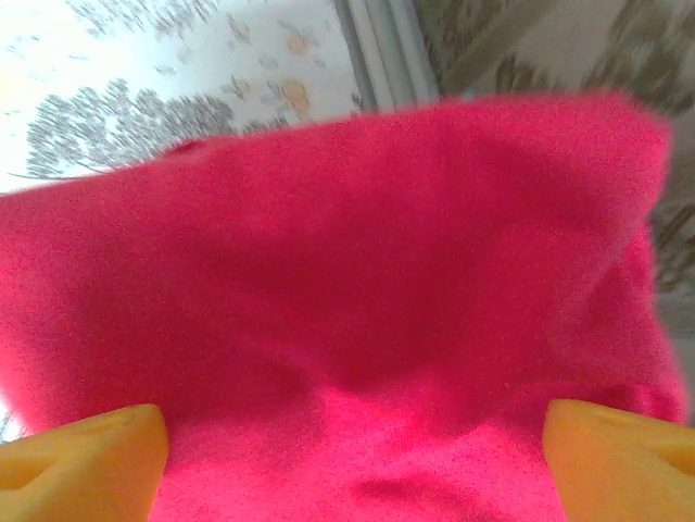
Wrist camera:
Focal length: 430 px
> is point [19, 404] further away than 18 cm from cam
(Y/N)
N
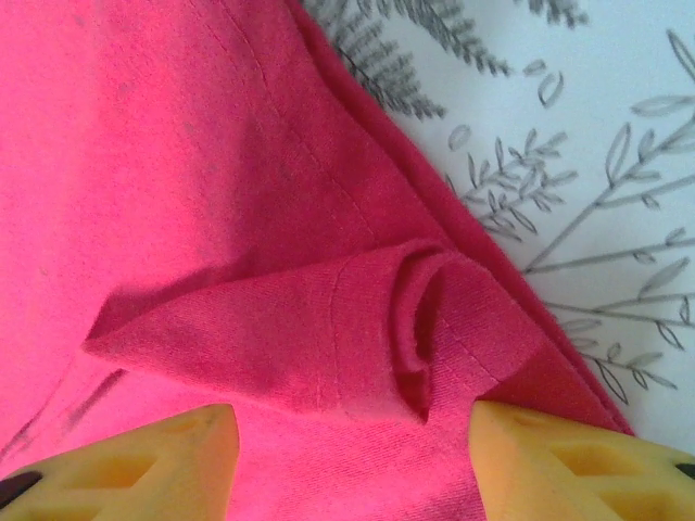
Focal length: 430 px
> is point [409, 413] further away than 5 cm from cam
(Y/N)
Y
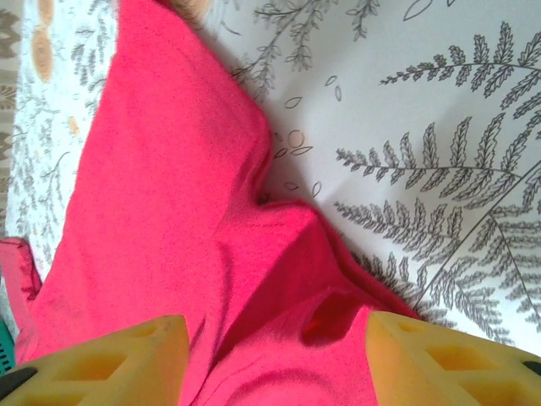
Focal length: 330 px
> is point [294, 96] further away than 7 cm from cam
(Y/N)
Y
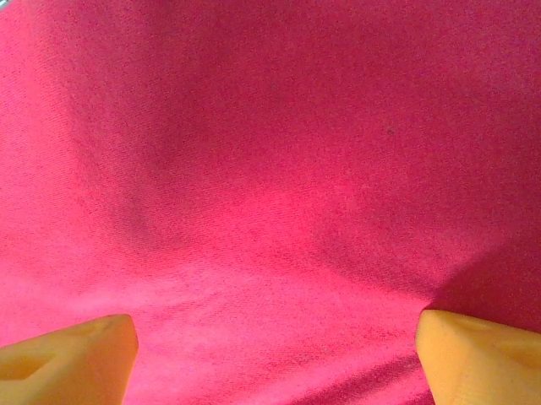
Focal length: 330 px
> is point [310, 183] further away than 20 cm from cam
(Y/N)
N
